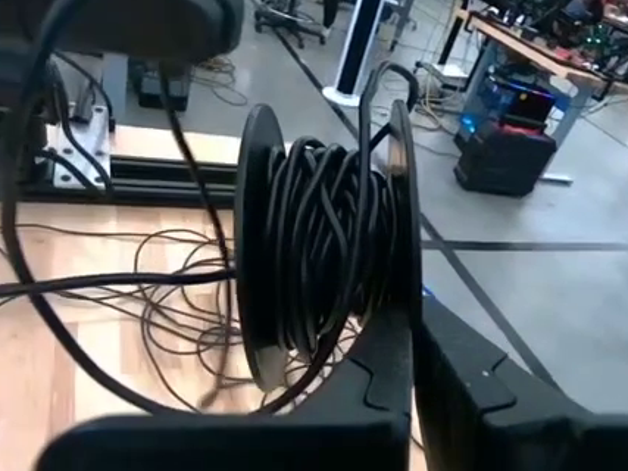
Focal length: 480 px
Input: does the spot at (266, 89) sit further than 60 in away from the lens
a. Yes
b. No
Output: a
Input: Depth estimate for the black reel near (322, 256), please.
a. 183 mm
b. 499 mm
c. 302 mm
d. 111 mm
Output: d
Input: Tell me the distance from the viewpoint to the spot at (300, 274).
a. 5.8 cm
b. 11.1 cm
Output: b
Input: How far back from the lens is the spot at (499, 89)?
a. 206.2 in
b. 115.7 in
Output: b
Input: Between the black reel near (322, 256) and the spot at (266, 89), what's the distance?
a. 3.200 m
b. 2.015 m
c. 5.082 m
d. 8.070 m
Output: a
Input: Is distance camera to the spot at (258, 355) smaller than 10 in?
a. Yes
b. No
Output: a
